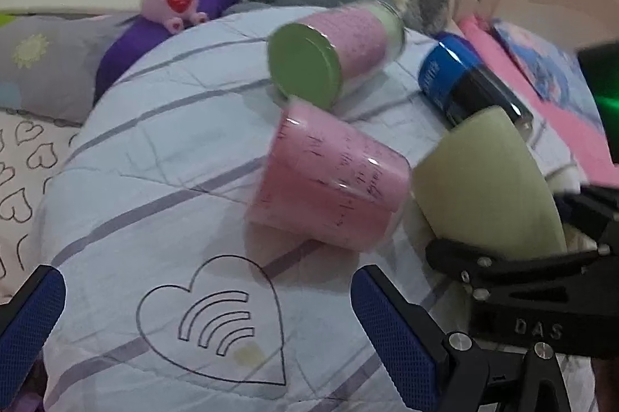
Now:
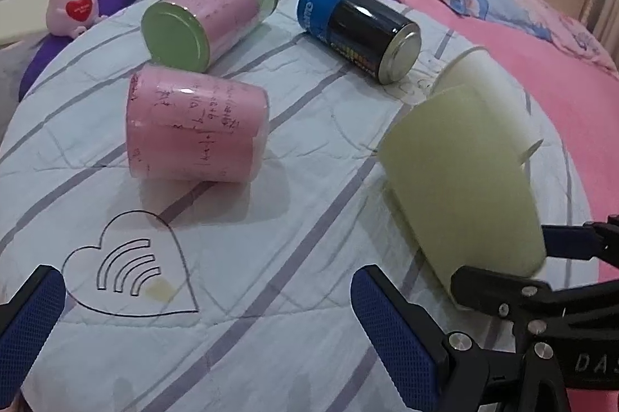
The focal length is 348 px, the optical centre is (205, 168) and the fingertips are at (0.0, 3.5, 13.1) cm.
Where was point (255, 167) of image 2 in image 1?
[378, 241]
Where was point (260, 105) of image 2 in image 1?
[404, 178]
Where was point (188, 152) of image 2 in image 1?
[323, 211]
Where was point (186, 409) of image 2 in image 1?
out of view
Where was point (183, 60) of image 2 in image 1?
[311, 94]
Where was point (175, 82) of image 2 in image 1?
[326, 129]
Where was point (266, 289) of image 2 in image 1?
[357, 372]
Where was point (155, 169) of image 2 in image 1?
[278, 219]
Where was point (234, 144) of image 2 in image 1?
[371, 215]
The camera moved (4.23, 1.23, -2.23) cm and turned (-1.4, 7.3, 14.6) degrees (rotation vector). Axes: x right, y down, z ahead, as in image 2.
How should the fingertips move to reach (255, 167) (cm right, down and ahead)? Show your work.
Same point in image 1: (378, 241)
Lens distortion: too large to triangulate
Depth by eye ≈ 17.8 cm
Right of the camera = (x - centre x) × depth / focal length = (255 - 205) × 17.8 / 348 = 2.6 cm
Down from the camera = (y - centre y) × depth / focal length = (167 - 168) × 17.8 / 348 = -0.1 cm
From the fingertips = (right, down, depth) - fingertips = (2.6, -0.1, 17.8) - (0.0, 3.5, 13.1) = (2.6, -3.6, 4.7) cm
Between the fingers? no
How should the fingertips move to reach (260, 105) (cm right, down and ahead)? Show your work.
Same point in image 1: (404, 178)
Lens distortion: too large to triangulate
Depth by eye ≈ 17.0 cm
Right of the camera = (x - centre x) × depth / focal length = (260 - 205) × 17.0 / 348 = 2.7 cm
Down from the camera = (y - centre y) × depth / focal length = (105 - 168) × 17.0 / 348 = -3.1 cm
From the fingertips = (right, down, depth) - fingertips = (2.7, -3.1, 17.0) - (0.0, 3.5, 13.1) = (2.7, -6.6, 3.9) cm
Between the fingers? no
